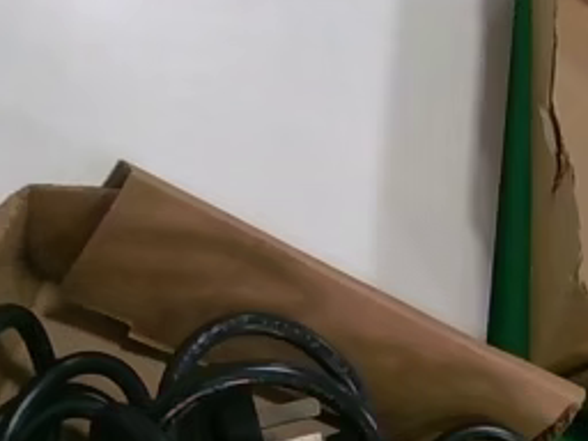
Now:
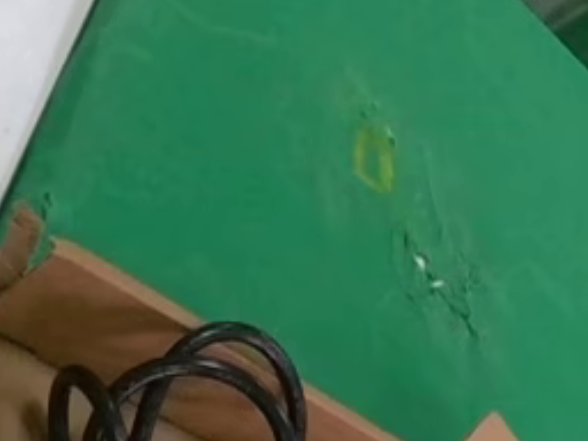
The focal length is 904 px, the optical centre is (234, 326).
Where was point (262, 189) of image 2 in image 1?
out of view
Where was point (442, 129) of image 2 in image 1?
out of view
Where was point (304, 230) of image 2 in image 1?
out of view
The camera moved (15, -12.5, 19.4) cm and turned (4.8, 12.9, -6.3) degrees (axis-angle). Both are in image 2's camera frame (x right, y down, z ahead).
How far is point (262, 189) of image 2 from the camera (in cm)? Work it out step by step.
Match in image 1: out of view, so can't triangulate
Estimated depth ≈ 42.9 cm
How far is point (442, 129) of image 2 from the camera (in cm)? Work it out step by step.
Match in image 1: out of view, so can't triangulate
Estimated depth ≈ 56.8 cm
